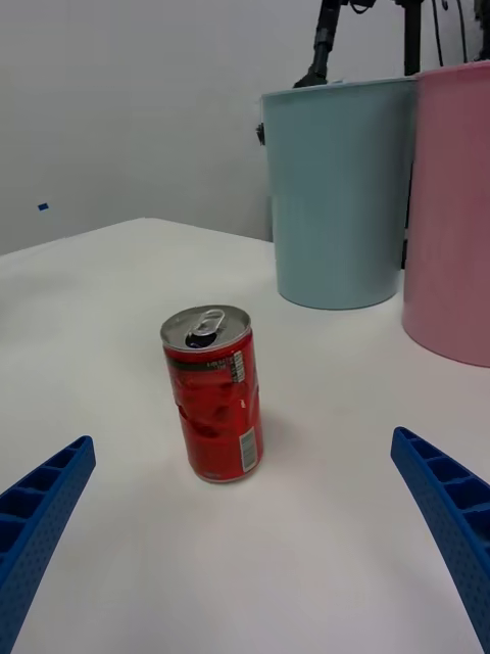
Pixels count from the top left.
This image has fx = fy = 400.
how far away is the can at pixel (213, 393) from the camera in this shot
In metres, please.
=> Depth: 0.222 metres.
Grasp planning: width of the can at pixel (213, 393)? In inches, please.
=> I'd say 2.0 inches.
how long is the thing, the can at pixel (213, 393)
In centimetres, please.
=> Roughly 11.2 centimetres.
